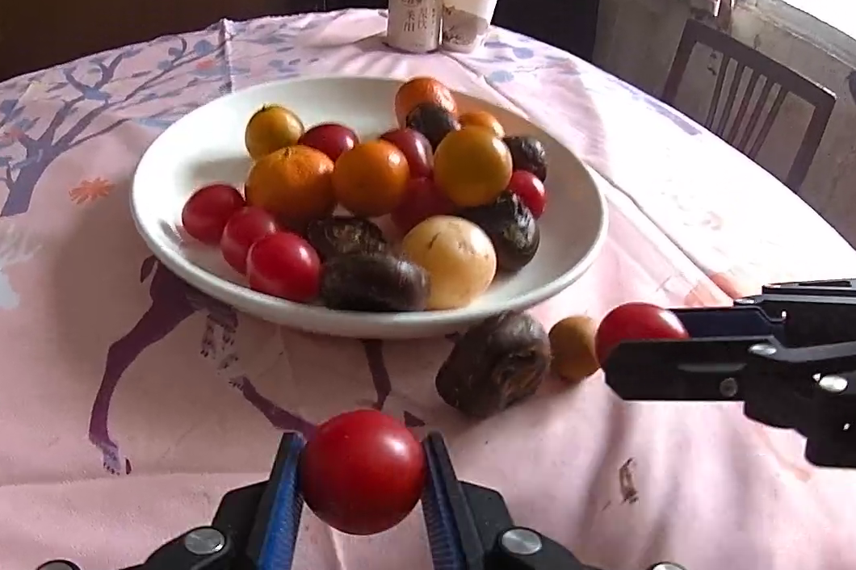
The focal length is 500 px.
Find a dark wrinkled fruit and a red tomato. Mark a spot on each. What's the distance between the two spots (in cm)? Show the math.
Dark wrinkled fruit: at (493, 363), depth ≈ 16.1 cm
Red tomato: at (364, 472), depth ≈ 10.3 cm
Difference across the image ≈ 4.7 cm
Depth difference = 16.1 − 10.3 = 5.8 cm
Total distance = √(difference across the image² + depth difference²) = √(4.7² + 5.8²) = 7.5 cm
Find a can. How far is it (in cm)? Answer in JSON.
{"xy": [414, 14], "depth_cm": 49.9}
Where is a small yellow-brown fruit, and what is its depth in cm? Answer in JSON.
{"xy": [574, 347], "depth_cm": 18.7}
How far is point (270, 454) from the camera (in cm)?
17.1
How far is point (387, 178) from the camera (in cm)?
21.2
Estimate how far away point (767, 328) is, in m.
0.13
